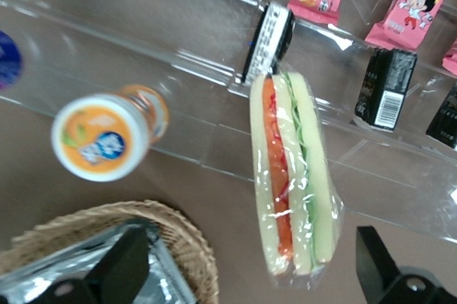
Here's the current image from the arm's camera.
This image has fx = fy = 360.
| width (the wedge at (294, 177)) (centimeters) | 5.4 |
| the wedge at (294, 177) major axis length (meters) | 0.150 |
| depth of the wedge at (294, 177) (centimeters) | 24.8 |
